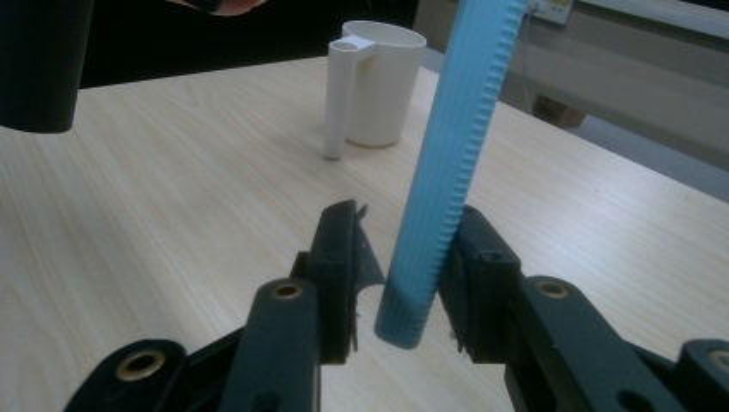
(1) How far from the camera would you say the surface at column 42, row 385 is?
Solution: 0.162 meters
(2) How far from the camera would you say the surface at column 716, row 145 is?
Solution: 1.316 meters
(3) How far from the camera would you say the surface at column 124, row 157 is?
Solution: 0.292 meters
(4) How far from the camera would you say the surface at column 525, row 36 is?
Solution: 1.582 meters
